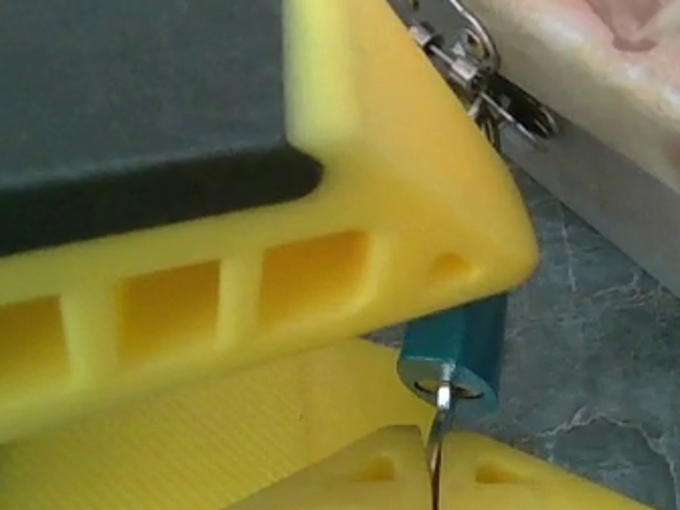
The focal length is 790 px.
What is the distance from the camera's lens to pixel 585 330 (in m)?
0.152

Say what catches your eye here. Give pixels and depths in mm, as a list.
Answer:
- key (434, 460): 85 mm

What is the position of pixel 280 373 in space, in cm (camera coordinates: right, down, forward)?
(-0.8, 1.6, 11.2)

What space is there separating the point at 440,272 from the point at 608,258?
9.6 cm

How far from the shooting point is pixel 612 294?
0.152 meters

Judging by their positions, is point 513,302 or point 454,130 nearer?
point 454,130

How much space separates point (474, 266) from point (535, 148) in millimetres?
69

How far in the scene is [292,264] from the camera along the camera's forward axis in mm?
63

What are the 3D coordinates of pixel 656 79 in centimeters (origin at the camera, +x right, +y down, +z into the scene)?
(3.0, -1.7, 7.2)

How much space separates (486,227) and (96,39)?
0.115 feet

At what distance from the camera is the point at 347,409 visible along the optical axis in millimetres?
110

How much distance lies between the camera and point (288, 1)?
60 mm

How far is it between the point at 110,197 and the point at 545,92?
0.061 meters

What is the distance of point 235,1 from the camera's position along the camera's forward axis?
0.193 ft

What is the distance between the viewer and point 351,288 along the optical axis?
0.066 meters

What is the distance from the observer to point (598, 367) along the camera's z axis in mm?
148

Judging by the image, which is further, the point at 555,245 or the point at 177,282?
the point at 555,245

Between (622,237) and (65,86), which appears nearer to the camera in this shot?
(65,86)
